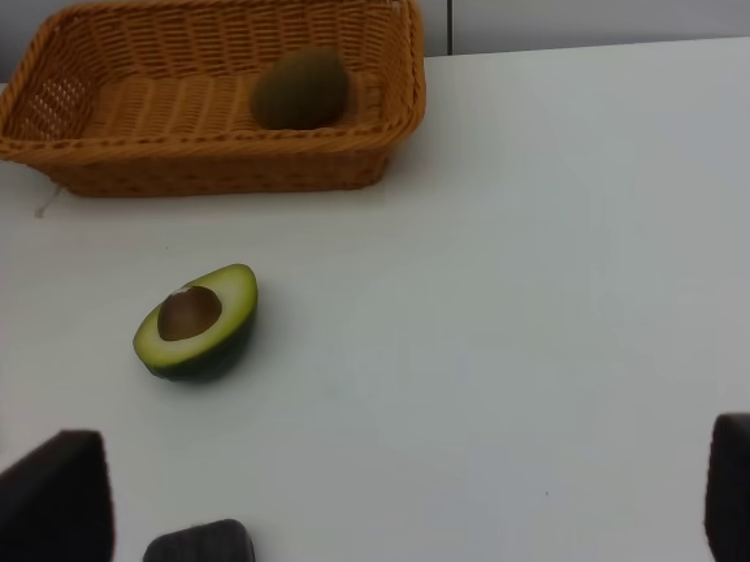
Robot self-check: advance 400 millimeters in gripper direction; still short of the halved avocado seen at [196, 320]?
No.

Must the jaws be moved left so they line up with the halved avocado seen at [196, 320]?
Yes.

